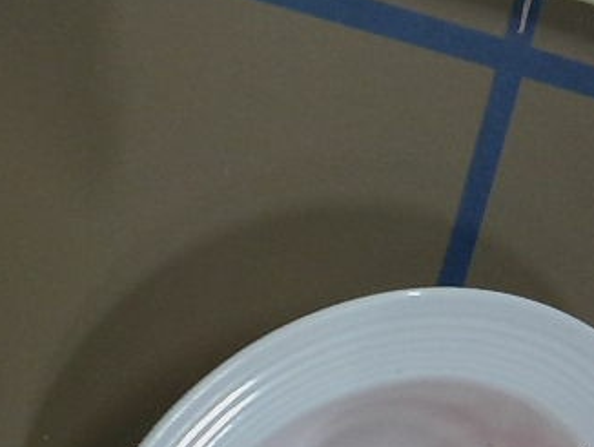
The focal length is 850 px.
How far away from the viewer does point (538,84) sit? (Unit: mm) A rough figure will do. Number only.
293
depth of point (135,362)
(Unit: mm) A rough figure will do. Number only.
262
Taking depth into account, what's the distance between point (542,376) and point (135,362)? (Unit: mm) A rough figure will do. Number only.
126
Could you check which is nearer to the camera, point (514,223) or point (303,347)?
point (303,347)
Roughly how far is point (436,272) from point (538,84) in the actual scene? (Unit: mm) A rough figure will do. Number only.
70
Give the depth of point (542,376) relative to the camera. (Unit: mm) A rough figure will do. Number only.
274
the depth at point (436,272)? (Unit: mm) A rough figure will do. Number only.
292
